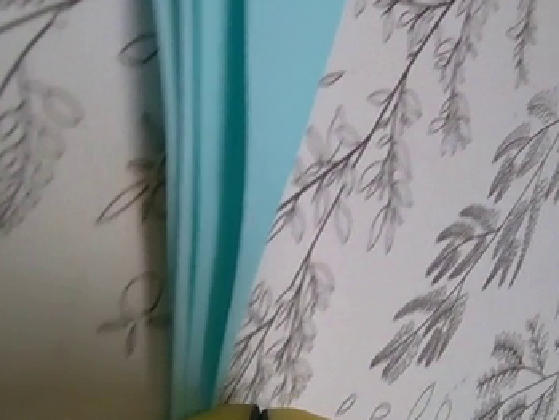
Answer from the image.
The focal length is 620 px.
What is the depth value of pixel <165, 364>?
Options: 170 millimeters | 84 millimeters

84 millimeters

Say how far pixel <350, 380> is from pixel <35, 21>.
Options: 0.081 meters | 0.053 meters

0.081 meters

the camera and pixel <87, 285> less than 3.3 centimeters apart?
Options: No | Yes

No

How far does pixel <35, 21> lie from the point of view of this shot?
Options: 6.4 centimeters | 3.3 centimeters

6.4 centimeters

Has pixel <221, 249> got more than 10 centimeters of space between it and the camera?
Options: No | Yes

No

